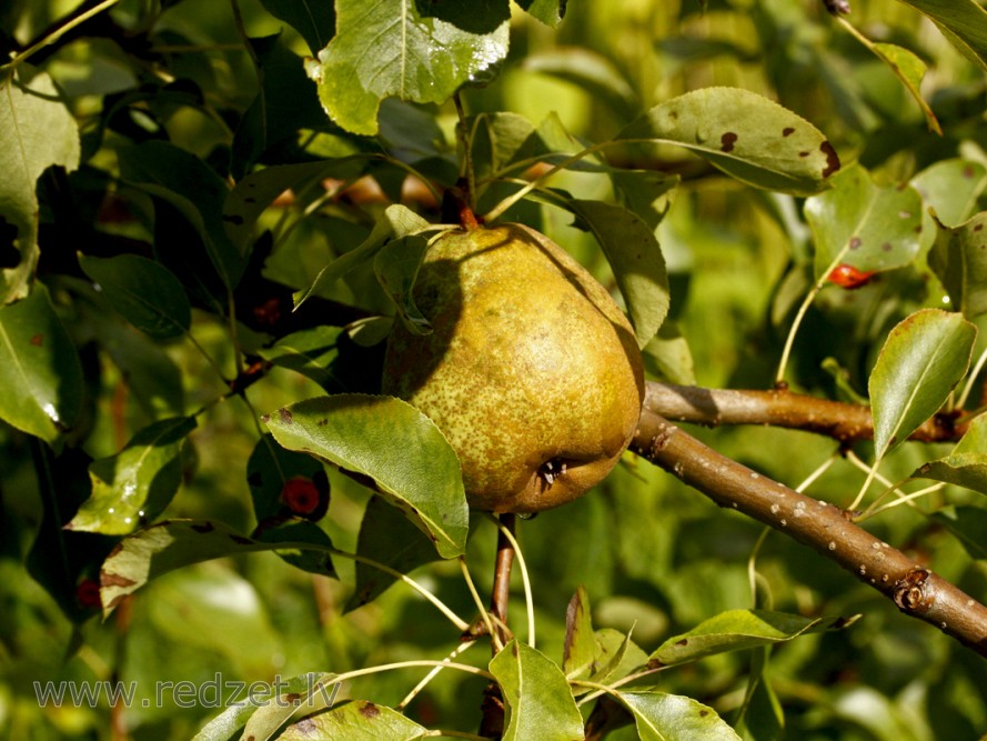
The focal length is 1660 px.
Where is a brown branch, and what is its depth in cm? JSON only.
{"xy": [779, 412], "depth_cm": 51.3}
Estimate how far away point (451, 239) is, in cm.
43.3
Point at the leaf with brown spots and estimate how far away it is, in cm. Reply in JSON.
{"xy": [741, 139], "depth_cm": 44.5}
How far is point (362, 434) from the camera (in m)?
0.405
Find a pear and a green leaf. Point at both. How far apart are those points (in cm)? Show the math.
Pear: at (520, 367), depth ≈ 40.7 cm
Green leaf: at (169, 553), depth ≈ 43.0 cm
Difference in the image plane ≈ 10.3 cm
Depth difference = 43.0 - 40.7 = 2.3 cm
Straight-line distance = sqrt(difference in the image plane^2 + depth difference^2) = sqrt(10.3^2 + 2.3^2) = 10.6 cm
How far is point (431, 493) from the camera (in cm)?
40.8
